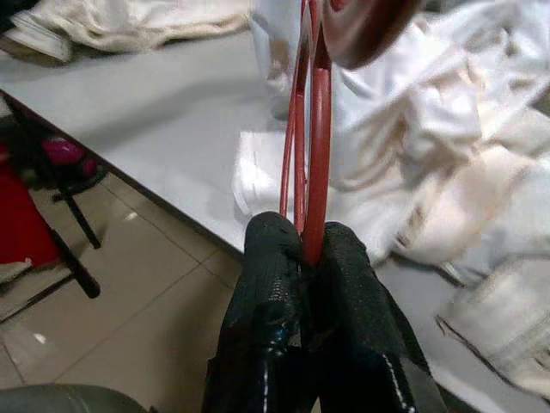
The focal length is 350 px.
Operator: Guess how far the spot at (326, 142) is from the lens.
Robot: 7.1 centimeters
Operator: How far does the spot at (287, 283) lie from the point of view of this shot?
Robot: 6.4 centimeters
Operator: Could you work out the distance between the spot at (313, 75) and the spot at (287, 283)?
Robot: 4.4 centimeters
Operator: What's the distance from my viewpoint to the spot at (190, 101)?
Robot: 45.7 centimeters
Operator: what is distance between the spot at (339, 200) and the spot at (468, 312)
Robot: 10.3 centimeters
